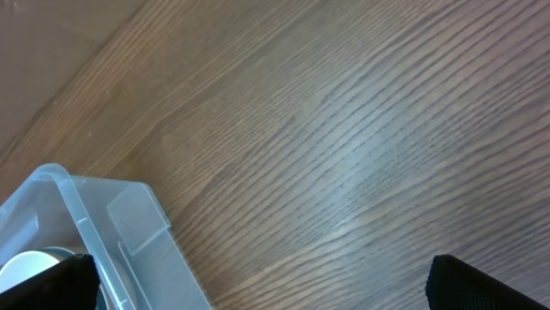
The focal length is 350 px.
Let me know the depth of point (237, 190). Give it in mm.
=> 401 millimeters
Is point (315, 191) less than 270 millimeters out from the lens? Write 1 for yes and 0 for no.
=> 0
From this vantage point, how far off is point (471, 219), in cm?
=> 32.0 centimeters
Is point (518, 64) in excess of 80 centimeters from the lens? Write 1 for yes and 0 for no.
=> 0
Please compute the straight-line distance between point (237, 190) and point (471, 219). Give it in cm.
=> 23.4 centimeters
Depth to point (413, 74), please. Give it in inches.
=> 13.4 inches
